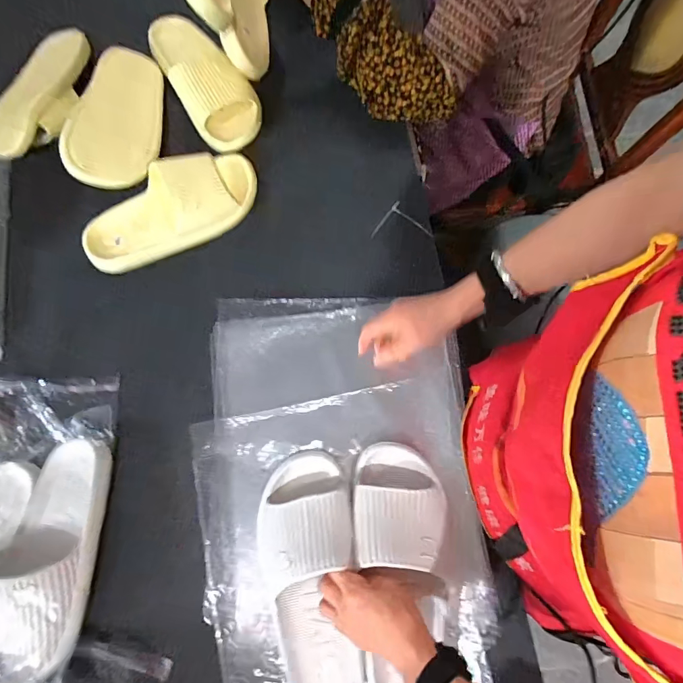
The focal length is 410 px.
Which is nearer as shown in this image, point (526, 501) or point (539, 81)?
point (526, 501)

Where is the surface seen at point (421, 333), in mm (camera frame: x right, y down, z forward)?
(91, -7, 461)

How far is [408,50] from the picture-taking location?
59.4cm

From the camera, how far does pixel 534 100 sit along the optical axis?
74.8 cm

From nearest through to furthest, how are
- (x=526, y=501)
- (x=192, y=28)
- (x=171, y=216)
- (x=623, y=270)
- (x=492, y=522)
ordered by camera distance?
(x=623, y=270) < (x=526, y=501) < (x=492, y=522) < (x=171, y=216) < (x=192, y=28)

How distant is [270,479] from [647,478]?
41.2 centimetres

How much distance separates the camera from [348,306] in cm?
55.3

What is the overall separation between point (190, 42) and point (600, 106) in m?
0.95

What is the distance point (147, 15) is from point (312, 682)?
1.25 meters

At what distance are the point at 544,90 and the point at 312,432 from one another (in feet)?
2.34

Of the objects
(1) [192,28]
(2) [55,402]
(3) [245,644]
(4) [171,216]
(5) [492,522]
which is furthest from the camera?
(1) [192,28]

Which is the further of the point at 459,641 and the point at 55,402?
the point at 55,402

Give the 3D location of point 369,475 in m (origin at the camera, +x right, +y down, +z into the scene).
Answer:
(0.035, 0.163, 0.481)

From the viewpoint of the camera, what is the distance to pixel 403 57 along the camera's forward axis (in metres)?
0.60

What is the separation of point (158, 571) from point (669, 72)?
122.4cm

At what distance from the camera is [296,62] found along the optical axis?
0.70 metres

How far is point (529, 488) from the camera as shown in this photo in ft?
0.99

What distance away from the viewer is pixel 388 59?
610 millimetres

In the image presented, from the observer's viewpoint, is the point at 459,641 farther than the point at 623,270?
Yes

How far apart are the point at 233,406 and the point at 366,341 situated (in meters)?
0.19

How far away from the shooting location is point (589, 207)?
13.88 inches

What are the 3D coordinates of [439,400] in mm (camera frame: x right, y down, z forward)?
(127, 79, 524)

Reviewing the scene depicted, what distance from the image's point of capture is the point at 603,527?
0.18 metres
